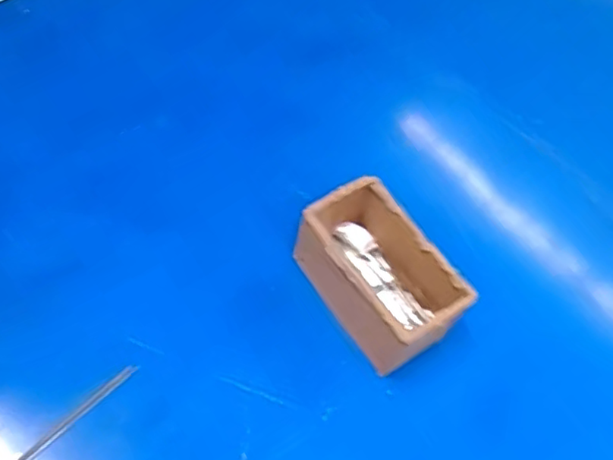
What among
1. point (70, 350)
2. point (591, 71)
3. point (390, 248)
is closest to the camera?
point (390, 248)

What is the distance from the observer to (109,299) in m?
2.243

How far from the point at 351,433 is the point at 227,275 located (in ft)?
2.528

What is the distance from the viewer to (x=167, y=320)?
7.518 feet

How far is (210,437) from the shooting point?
156.6 cm

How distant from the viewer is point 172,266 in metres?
2.310

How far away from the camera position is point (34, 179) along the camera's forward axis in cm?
202.3

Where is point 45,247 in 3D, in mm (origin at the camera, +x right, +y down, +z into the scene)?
(-905, 62, 2078)

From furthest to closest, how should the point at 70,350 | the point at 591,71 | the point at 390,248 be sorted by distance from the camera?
1. the point at 591,71
2. the point at 70,350
3. the point at 390,248

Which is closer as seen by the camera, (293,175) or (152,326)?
(152,326)

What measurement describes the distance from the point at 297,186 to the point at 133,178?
677 millimetres

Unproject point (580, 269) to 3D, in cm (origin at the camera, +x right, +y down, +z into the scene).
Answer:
(113.6, 16.5, 249.4)

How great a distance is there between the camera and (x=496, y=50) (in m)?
2.431

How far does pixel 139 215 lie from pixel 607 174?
1.832 m

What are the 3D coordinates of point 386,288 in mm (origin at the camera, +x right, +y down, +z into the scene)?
(225, 163, 1688)

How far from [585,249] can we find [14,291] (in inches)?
86.12

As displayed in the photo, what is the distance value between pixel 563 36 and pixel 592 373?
131.7 centimetres

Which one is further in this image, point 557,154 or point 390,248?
point 557,154

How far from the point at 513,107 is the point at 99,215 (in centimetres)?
167.0

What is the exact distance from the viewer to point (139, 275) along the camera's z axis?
89.24 inches

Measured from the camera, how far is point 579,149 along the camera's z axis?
7.929 ft

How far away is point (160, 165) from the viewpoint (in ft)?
7.326
